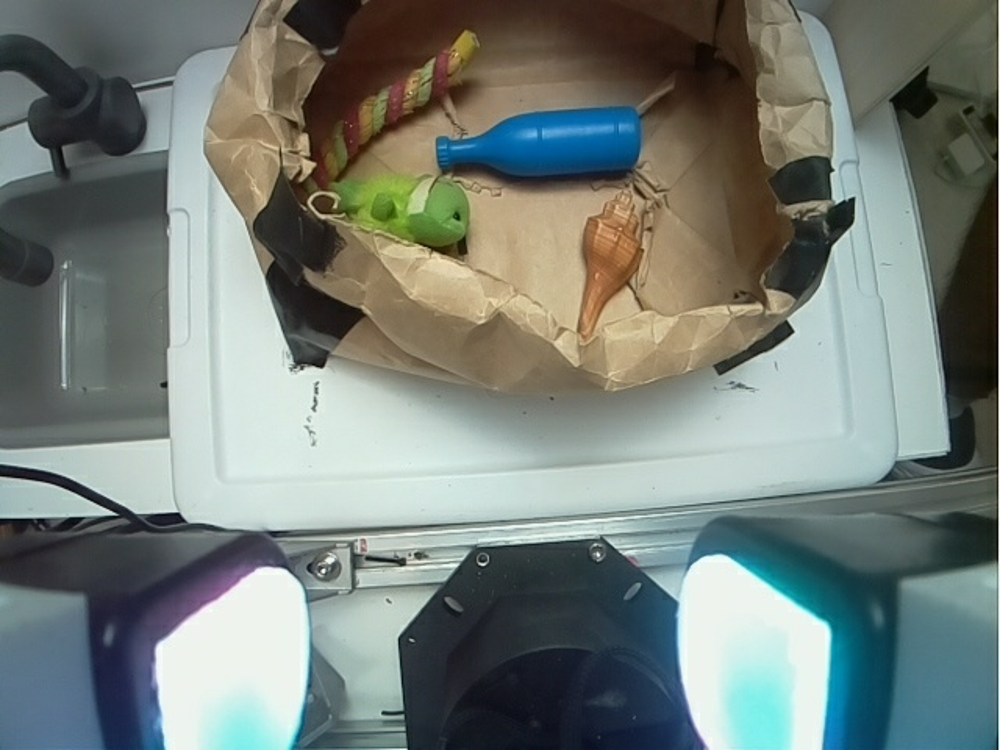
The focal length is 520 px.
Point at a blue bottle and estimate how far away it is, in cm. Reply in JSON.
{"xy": [567, 141], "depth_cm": 28.1}
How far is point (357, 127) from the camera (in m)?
0.308
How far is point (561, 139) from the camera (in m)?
0.281
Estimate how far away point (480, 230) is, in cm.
30.8
